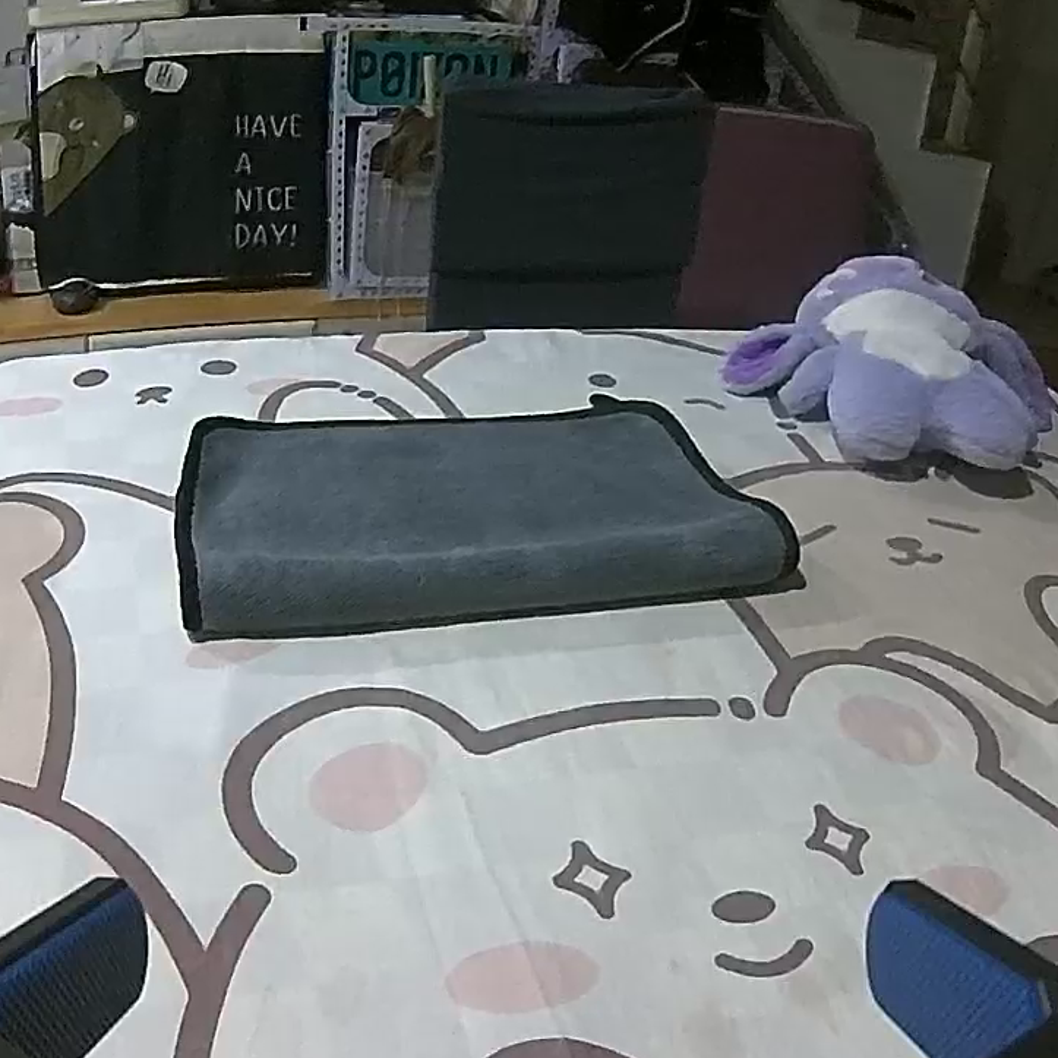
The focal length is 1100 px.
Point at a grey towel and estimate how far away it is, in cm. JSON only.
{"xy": [327, 527], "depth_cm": 53.9}
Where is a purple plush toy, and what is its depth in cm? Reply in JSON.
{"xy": [887, 349], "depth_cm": 68.1}
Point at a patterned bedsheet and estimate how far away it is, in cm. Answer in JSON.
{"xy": [496, 905], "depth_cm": 37.1}
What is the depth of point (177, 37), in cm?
186.8
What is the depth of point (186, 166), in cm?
203.2
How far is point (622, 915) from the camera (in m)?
0.37
